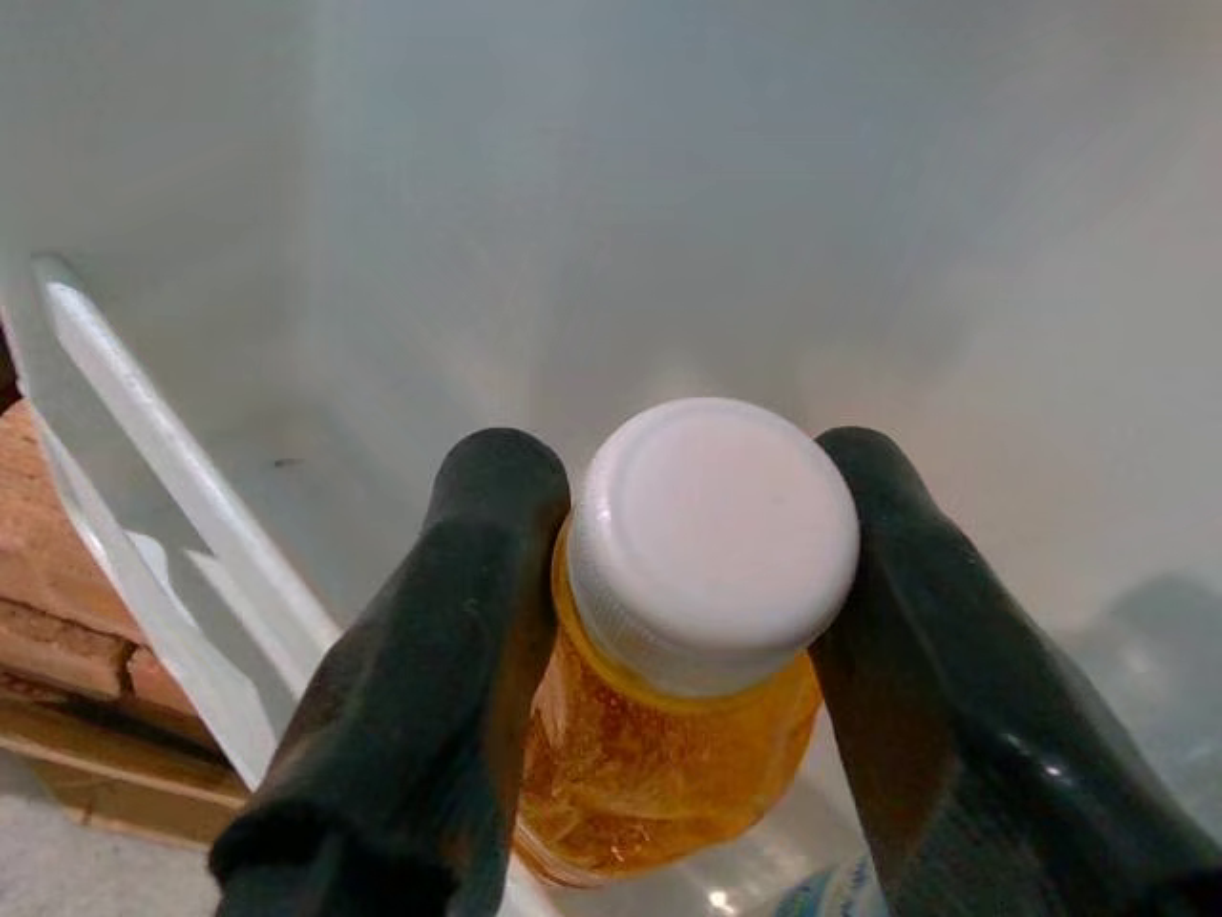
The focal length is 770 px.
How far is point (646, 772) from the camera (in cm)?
9.4
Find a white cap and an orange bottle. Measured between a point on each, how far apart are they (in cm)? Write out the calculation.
White cap: pixel (715, 516), depth ~ 7.1 cm
Orange bottle: pixel (707, 553), depth ~ 7.0 cm
Gap in the image plane ~ 0.3 cm
Depth gap = 7.1 - 7.0 = 0.1 cm
Straight-line distance = sqrt(gap in the image plane**2 + depth gap**2) = sqrt(0.3**2 + 0.1**2) = 0.3 cm
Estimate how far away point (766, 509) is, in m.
0.07
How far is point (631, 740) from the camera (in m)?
0.09
